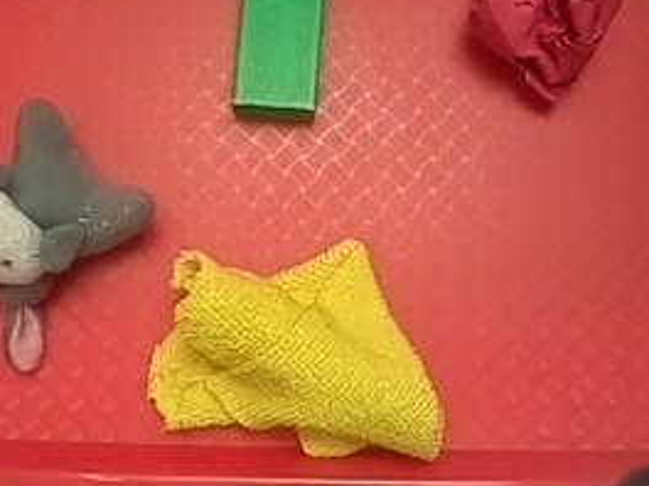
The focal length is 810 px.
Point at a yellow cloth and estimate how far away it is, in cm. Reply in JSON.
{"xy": [298, 347], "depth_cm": 25.0}
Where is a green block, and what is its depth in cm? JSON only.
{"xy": [281, 28], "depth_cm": 28.6}
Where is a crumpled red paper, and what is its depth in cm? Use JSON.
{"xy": [549, 13], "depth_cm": 27.2}
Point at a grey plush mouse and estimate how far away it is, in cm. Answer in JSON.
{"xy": [30, 227], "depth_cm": 26.2}
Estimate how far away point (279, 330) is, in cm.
25.0
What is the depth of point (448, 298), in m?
0.289
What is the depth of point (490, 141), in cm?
29.5
